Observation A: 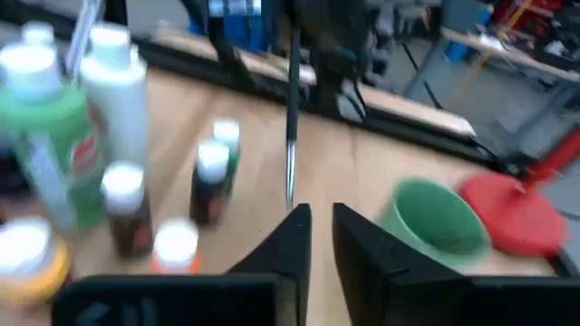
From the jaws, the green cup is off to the right as seen in the photo.
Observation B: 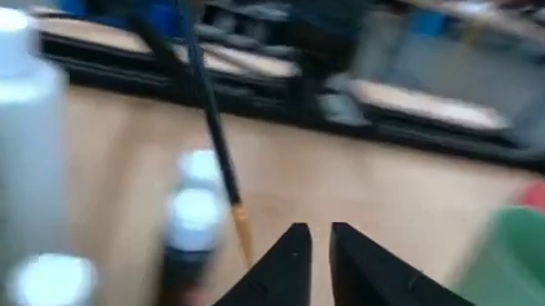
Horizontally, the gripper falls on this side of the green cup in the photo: left
